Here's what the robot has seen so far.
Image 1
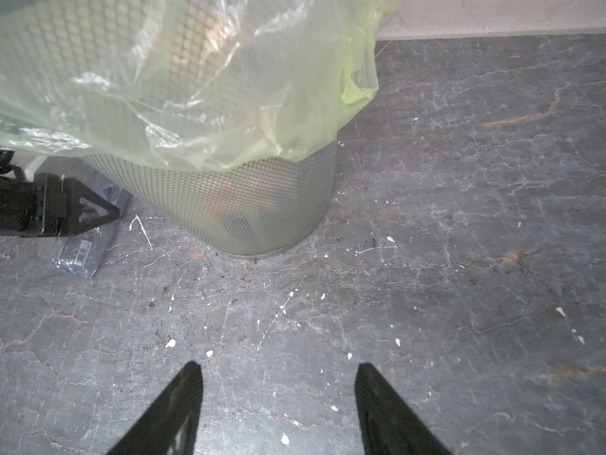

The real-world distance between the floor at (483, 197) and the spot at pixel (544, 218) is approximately 0.059 m.
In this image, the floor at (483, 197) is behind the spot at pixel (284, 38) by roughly 0.233 m.
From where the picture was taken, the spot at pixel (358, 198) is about 0.339 m away.
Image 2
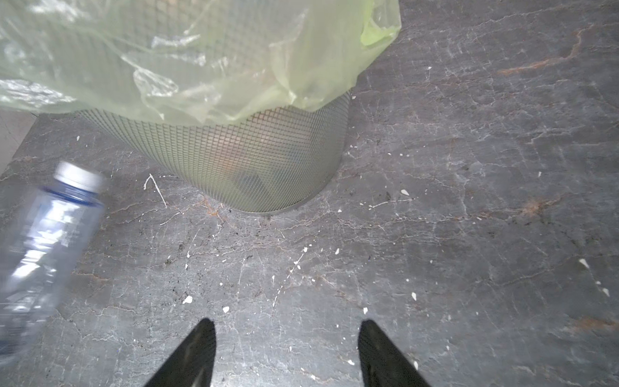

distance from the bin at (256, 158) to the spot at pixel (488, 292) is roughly 0.250 m
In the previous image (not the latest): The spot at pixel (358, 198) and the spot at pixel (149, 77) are 0.285 m apart.
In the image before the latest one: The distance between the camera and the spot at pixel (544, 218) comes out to 0.304 m.
